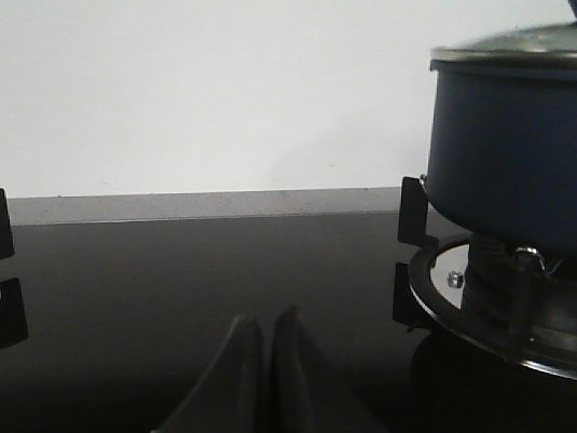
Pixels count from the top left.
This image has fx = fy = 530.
Of point (98, 68) and point (220, 383), the camera is closer to point (220, 383).
Point (214, 189) lies at roughly 555 mm from the camera.
The camera sees point (466, 170) at a depth of 270 mm.
The estimated depth of point (451, 292) from the camera is 330 mm.
Measured point to point, point (56, 99) and point (466, 170) are 399 mm apart.
The estimated depth of point (288, 130) from the camera is 545 mm.
